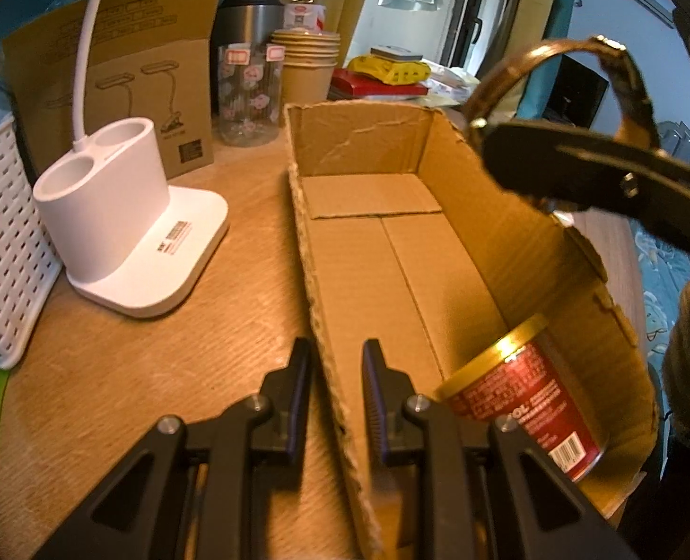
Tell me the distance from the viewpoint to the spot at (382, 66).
35.6 cm.
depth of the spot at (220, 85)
20.8 cm.
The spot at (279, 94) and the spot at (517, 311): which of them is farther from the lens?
The spot at (279, 94).
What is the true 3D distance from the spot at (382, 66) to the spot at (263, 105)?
24.9 cm.
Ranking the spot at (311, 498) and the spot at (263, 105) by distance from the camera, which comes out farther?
The spot at (263, 105).
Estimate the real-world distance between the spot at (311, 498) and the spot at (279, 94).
31.2 cm.
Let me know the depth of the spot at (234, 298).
14.8 cm.
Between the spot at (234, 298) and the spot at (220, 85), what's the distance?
20.9 cm.
